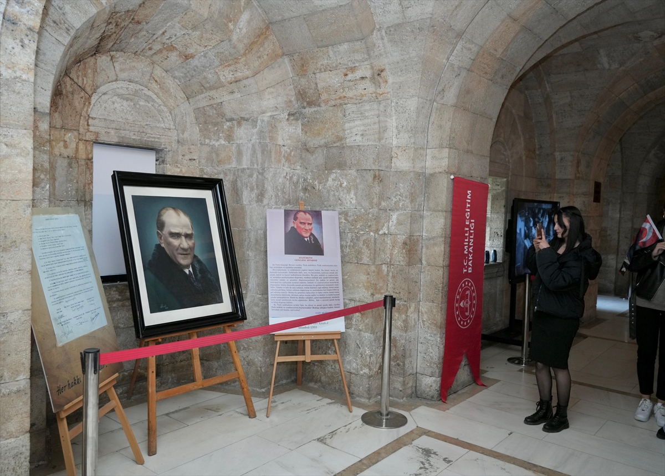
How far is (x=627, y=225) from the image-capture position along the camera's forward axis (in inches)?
388

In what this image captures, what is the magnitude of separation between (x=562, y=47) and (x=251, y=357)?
14.3 ft

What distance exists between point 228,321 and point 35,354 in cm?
114

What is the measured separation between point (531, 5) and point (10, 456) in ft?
13.8

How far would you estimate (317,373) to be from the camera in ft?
14.6

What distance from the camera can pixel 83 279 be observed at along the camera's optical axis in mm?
2854

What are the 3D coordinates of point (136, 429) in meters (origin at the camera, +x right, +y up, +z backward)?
(-1.30, -1.27, -3.53)

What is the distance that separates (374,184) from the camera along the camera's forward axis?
162 inches

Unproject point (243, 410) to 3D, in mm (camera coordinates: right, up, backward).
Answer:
(-652, -1260, -3898)

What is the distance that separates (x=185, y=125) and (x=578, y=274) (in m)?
3.18

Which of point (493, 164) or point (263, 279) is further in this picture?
point (493, 164)

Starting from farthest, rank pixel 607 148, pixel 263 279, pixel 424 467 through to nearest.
pixel 607 148 → pixel 263 279 → pixel 424 467

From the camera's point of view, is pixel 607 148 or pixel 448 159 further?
pixel 607 148

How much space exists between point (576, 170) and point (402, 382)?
430cm

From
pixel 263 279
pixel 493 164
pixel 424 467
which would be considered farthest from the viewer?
pixel 493 164

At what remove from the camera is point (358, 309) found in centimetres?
375

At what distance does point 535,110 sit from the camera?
6676 mm

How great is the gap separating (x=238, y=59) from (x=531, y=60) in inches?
109

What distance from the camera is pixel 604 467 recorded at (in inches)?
124

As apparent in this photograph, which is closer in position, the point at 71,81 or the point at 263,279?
the point at 71,81

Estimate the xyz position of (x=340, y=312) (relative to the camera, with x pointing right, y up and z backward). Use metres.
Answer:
(0.05, -0.51, -3.65)

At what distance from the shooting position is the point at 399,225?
13.5 feet

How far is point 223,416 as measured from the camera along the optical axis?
377cm
